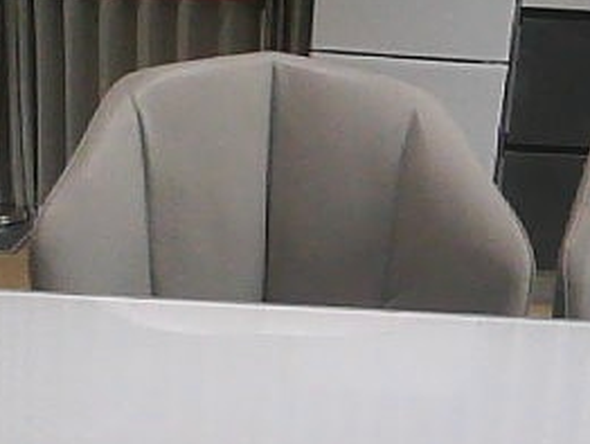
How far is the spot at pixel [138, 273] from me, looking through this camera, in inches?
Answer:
43.9
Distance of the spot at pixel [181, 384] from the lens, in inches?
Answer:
28.1
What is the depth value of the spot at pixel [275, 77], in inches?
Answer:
47.4
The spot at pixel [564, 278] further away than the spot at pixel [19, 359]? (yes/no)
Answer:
yes
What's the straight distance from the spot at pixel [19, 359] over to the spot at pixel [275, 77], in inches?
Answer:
21.8
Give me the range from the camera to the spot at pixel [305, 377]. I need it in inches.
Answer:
29.1
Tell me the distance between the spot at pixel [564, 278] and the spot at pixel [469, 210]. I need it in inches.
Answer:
4.6
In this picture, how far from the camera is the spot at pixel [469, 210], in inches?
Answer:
43.7
